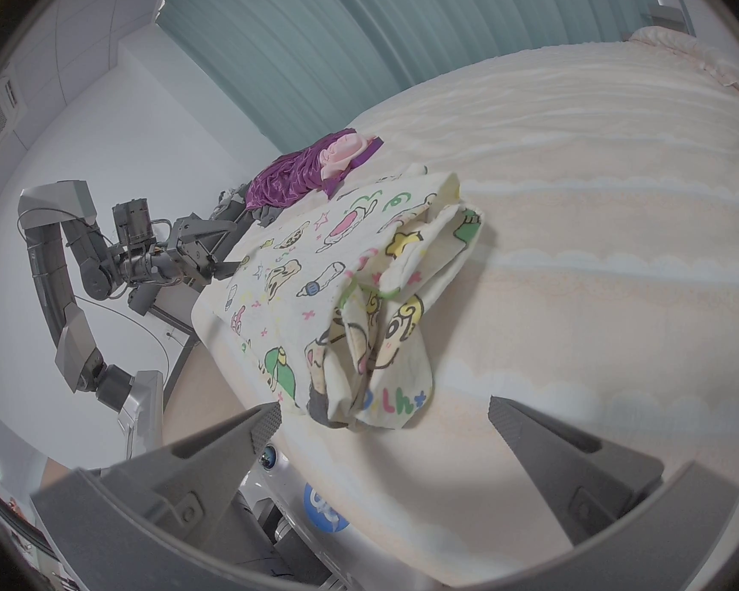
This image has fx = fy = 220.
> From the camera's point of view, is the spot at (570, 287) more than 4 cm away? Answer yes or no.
yes
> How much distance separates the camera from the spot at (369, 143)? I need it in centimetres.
41.4 cm
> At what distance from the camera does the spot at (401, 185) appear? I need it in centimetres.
14.0 cm
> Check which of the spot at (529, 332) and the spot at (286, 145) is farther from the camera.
the spot at (286, 145)
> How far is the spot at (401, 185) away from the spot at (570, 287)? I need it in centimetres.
12.0 cm
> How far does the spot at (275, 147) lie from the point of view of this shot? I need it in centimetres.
200.5 cm
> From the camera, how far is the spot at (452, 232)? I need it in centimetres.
10.8 cm
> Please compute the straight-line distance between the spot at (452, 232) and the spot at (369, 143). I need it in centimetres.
42.4 cm
